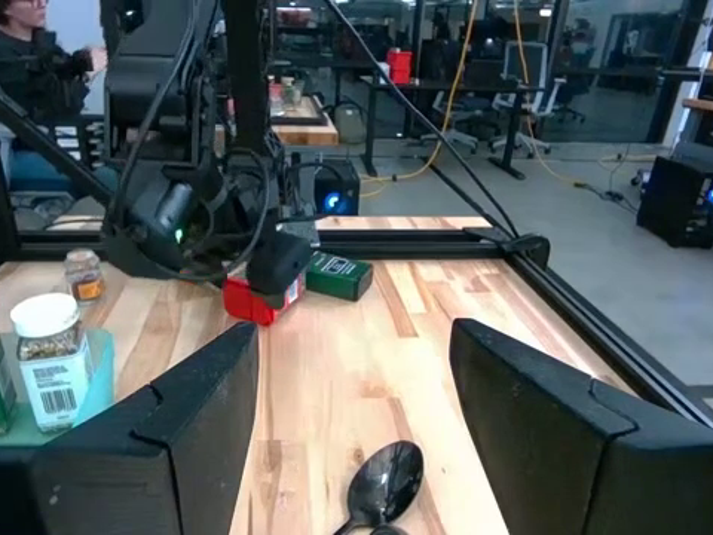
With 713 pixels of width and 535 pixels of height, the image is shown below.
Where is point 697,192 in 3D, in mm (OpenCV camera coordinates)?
(2036, -450, 3033)

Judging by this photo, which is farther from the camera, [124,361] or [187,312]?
[187,312]

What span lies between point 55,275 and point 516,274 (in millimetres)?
641

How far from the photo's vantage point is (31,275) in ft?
2.017

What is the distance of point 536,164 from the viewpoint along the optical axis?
4973 millimetres

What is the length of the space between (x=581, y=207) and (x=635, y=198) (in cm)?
49.4

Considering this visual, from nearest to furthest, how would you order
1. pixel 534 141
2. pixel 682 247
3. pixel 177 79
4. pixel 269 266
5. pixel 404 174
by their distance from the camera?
pixel 177 79 < pixel 269 266 < pixel 682 247 < pixel 404 174 < pixel 534 141

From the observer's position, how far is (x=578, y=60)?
4.658m

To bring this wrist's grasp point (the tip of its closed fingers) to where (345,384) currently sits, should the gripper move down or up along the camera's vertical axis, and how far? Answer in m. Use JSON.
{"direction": "down", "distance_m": 0.094}

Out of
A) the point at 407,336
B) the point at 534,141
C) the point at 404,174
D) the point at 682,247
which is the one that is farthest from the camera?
the point at 534,141

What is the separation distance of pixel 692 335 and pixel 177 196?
2.508 meters

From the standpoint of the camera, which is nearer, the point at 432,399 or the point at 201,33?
the point at 201,33

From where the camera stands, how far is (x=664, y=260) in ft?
9.783

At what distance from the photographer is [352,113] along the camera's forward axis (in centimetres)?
472.0

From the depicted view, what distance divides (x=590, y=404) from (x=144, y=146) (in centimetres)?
35.7

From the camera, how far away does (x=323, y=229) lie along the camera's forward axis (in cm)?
79.2

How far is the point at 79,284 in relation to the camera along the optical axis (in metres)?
0.561

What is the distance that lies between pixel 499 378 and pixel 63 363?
360mm

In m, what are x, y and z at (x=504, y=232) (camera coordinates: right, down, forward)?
(0.238, -0.057, 0.805)

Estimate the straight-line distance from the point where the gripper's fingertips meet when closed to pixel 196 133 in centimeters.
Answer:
29.4

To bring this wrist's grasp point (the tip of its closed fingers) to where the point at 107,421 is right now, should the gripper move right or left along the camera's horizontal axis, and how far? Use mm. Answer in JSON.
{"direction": "left", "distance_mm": 35}

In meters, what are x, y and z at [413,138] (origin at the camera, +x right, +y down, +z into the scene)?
(0.581, -1.329, 5.061)

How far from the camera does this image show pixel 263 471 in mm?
369

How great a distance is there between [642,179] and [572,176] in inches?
23.09

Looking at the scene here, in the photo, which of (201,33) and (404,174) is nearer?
(201,33)

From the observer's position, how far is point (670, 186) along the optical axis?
3.222 meters

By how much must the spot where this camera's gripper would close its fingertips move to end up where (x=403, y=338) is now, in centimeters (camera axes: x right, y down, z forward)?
(4.9, 6.0, 43.9)
